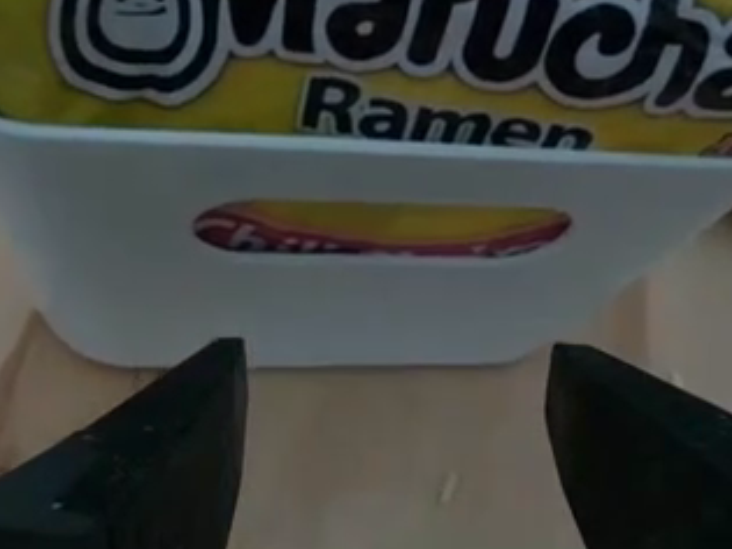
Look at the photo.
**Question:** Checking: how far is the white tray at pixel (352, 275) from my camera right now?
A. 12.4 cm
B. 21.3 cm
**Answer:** A. 12.4 cm

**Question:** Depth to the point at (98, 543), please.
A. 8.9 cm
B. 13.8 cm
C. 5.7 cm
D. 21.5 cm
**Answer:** C. 5.7 cm

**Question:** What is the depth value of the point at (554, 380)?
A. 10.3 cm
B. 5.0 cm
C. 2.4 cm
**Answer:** A. 10.3 cm

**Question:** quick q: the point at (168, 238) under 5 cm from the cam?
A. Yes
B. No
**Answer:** B. No

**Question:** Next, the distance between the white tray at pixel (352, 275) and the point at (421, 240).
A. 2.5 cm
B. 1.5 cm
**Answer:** B. 1.5 cm

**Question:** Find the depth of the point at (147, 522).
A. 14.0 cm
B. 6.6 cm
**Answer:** B. 6.6 cm

